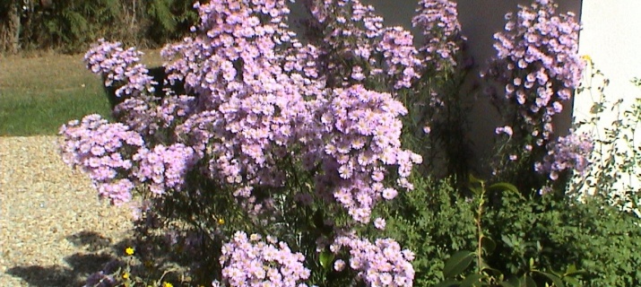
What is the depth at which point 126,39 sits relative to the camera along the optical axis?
15.5 m

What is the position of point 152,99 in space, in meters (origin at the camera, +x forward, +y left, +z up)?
(4.12, 0.81, 0.21)

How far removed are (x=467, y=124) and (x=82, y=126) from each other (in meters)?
2.09

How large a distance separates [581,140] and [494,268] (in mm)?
700

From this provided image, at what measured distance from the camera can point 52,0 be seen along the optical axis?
1512cm

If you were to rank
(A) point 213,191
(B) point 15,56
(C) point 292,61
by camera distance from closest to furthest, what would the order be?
(A) point 213,191, (C) point 292,61, (B) point 15,56

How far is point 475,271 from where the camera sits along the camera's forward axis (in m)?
3.60

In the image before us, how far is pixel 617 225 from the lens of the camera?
359 cm

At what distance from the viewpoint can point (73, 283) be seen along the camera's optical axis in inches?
185

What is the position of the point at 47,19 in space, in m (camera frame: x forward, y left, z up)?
(15.39, 4.94, 2.25)

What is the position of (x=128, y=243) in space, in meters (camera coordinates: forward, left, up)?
(5.17, 1.17, -0.61)

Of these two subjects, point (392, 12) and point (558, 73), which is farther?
point (392, 12)

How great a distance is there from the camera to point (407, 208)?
397 cm

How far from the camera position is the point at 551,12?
3965mm

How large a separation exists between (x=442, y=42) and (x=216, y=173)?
1.59m

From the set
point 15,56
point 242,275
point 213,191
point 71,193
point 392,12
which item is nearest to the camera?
point 242,275

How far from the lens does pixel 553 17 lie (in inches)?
154

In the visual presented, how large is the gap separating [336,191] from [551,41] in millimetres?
1370

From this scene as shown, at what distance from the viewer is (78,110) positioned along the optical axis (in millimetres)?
9836

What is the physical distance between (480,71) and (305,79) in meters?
1.03

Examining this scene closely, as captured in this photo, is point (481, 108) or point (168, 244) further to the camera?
point (481, 108)

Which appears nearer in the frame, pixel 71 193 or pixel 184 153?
pixel 184 153

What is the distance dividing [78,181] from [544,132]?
13.6 feet
